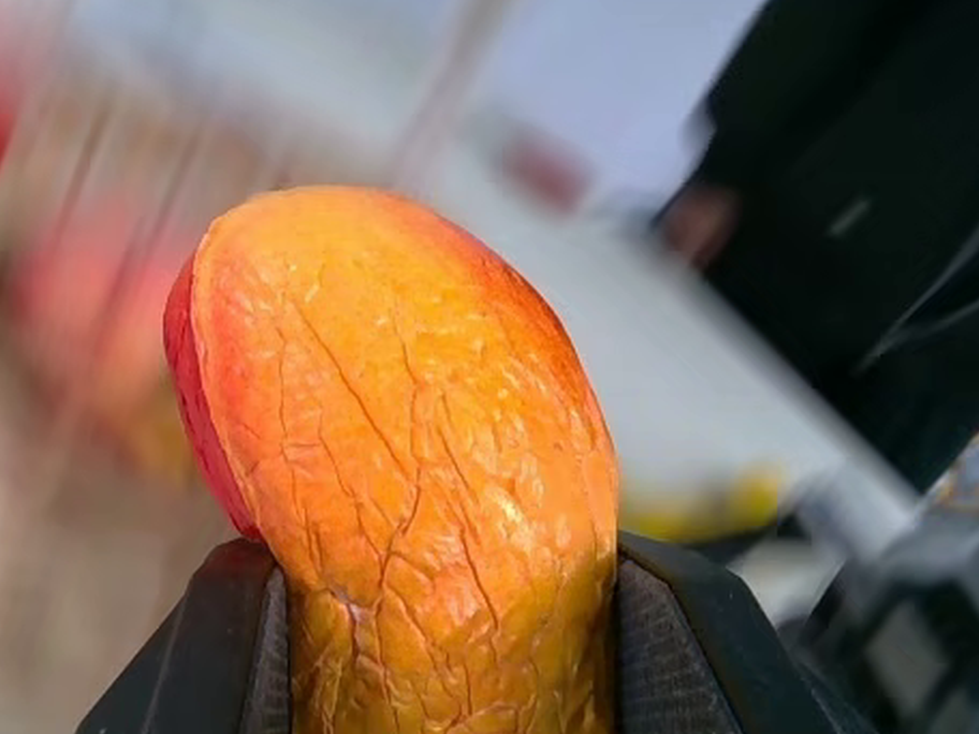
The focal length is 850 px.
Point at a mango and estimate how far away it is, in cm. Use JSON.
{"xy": [419, 580], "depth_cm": 7.8}
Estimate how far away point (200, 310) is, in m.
0.088
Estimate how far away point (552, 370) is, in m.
0.089
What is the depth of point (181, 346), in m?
0.093
